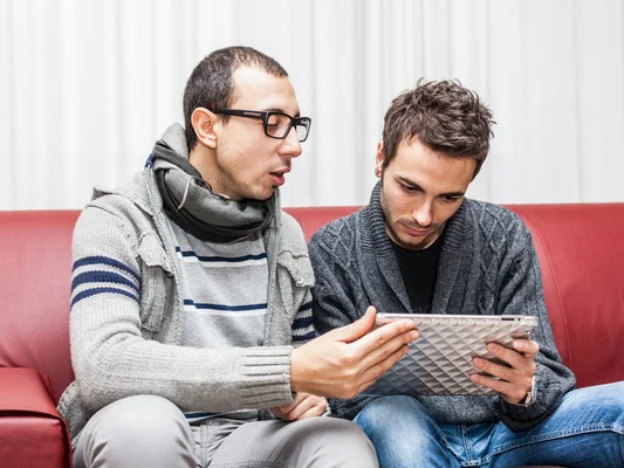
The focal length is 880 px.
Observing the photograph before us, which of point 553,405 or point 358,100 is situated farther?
point 358,100

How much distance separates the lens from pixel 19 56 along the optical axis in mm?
2233

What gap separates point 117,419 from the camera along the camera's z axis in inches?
49.2

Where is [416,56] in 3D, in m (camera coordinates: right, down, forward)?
(0.31, -0.52, 2.59)

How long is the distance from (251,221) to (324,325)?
27cm

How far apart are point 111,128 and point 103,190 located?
27.4 inches

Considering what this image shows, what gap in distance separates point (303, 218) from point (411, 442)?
765 mm

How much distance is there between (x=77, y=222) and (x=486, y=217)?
2.77 ft

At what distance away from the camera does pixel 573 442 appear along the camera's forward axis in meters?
1.55

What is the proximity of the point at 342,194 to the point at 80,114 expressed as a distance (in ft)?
2.47

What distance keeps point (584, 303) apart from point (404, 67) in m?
0.88

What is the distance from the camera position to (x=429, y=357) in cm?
149

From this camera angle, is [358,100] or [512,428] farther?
[358,100]

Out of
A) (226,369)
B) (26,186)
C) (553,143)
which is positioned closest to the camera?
(226,369)

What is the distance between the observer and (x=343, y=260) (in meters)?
1.81

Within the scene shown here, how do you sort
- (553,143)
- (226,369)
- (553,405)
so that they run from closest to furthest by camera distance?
(226,369)
(553,405)
(553,143)

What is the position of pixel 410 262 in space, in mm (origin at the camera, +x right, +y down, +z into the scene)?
(202, 59, 1820)

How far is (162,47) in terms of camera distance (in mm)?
2342

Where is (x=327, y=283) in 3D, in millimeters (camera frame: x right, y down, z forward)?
(31, 101, 1787)

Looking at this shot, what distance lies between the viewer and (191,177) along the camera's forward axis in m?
1.63

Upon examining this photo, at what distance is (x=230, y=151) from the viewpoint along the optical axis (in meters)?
1.69

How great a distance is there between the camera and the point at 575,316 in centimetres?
211

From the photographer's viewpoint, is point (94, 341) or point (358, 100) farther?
point (358, 100)
